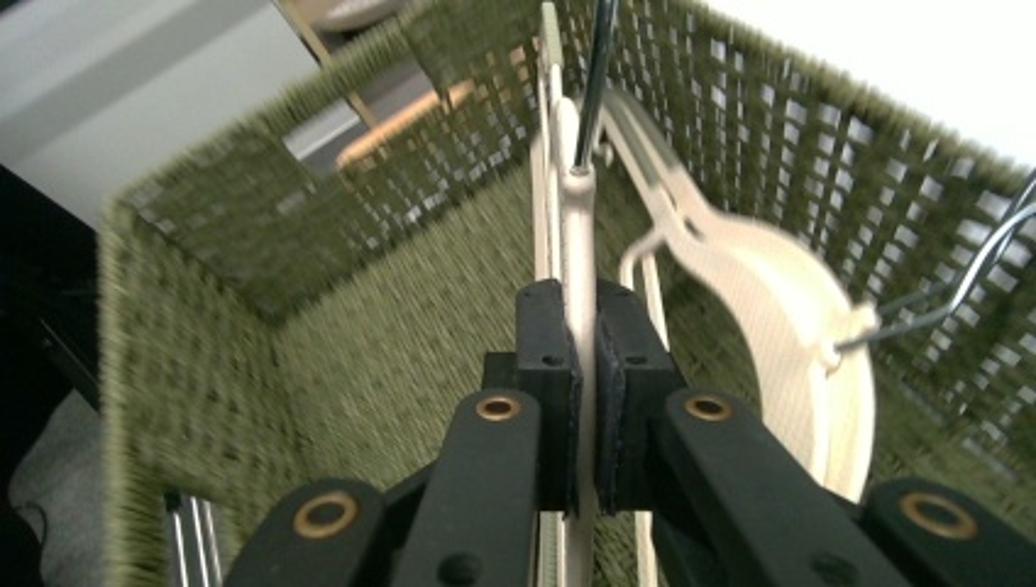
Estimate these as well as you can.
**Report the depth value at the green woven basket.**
Around 333 millimetres.

